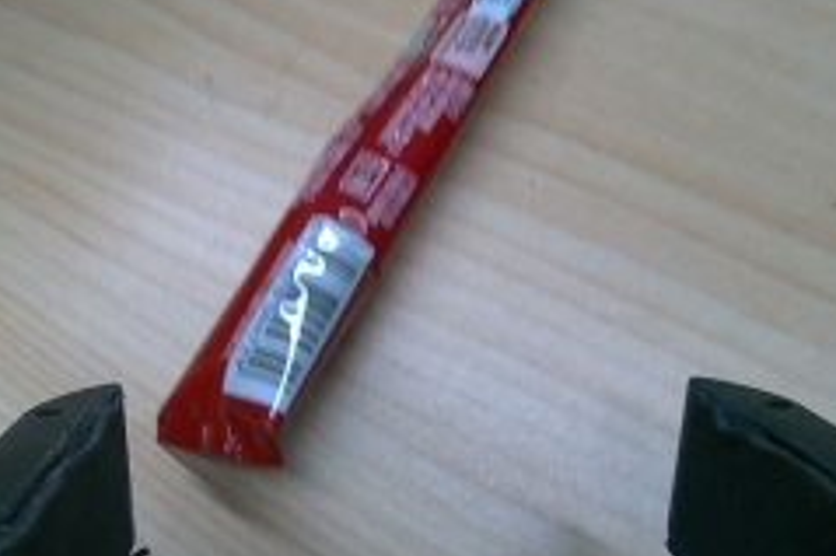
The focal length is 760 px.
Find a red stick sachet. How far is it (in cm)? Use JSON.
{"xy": [306, 291], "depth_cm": 12.0}
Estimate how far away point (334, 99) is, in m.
0.161
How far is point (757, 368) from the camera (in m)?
0.130
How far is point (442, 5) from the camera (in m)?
0.158
